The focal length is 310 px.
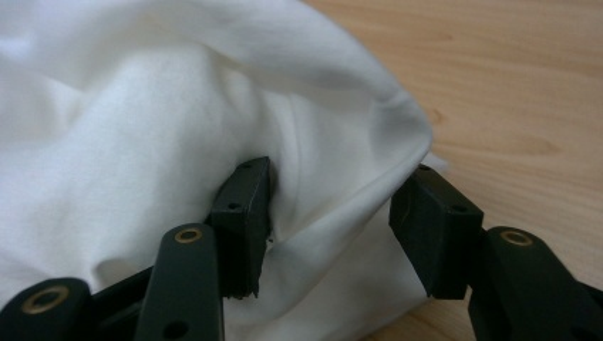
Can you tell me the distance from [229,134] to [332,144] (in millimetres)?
36

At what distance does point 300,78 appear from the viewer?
0.107m

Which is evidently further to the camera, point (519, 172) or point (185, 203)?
point (519, 172)

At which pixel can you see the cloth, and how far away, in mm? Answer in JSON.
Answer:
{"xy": [142, 128], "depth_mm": 91}

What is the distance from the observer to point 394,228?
0.337 feet

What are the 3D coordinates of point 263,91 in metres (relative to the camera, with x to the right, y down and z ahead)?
(-0.014, -0.029, 0.114)

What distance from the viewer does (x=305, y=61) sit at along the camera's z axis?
10.1cm

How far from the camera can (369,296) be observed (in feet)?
0.337

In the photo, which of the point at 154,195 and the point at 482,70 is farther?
the point at 482,70

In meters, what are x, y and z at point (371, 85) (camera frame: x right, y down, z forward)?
(0.023, -0.027, 0.099)

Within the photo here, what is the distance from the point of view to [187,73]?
100mm

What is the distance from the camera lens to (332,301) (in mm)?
105

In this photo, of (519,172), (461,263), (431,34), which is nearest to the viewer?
(461,263)

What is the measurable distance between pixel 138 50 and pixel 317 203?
8.0 centimetres

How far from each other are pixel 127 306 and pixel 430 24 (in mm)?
221

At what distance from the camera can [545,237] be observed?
0.398ft

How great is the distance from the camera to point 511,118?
0.152 meters

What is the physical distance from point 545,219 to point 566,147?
3.9 cm
